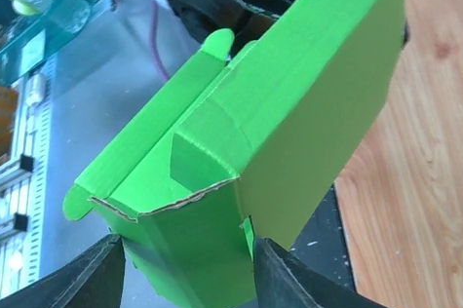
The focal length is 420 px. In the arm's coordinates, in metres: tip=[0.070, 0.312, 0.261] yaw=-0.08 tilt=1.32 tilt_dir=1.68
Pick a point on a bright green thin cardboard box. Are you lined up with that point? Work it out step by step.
Bright green thin cardboard box: pixel (216, 171)
Going straight down, the gripper lands at: (176, 244)
Gap right in the picture ≈ 0.030 m
Gap up in the picture ≈ 0.013 m
Picture right, in the arm's axes = (cos(yaw), sin(yaw)) = (cos(-0.08), sin(-0.08)) = (0.997, -0.080)
Picture up, in the arm's axes = (-sin(yaw), cos(yaw)) = (0.080, 0.997)
Move = gap right × picture right + gap up × picture up = 0.030 × (0.997, -0.080) + 0.013 × (0.080, 0.997) = (0.031, 0.011) m
Target = tip + move = (0.070, 0.312) + (0.031, 0.011) = (0.101, 0.323) m
Length of the move = √(0.031² + 0.011²) = 0.033 m
Lined up (within 0.02 m)? 0.033 ≥ 0.02, so no
